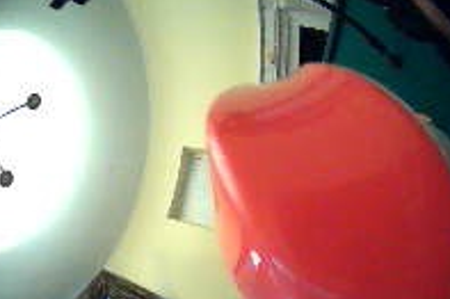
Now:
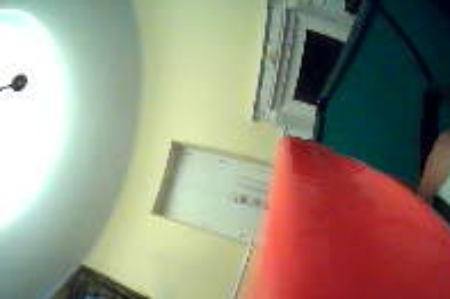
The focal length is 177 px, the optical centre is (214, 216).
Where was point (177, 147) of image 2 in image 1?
[188, 152]
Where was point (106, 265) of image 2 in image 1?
[125, 268]
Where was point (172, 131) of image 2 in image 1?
[182, 137]
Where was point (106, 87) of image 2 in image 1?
[116, 100]
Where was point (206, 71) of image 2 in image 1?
[210, 77]
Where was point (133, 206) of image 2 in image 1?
[150, 210]
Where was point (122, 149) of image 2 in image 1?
[135, 157]
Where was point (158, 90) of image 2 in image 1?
[166, 99]
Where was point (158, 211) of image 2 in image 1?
[174, 214]
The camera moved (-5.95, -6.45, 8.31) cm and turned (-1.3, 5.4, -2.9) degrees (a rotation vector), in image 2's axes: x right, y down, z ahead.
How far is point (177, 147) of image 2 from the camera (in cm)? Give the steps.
Same point in image 1: (188, 152)
Lens distortion: small
Corrected for the turn = (188, 152) rotated by (1.3, -5.4, 2.9) degrees = (174, 145)
Parallax in x = 174 − 177 = -3 px, too small to triangulate
Depth by eye ≈ 327.6 cm
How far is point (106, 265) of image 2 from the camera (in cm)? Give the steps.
Same point in image 1: (125, 268)
Lens distortion: too large to triangulate
Depth by eye ≈ 281.0 cm
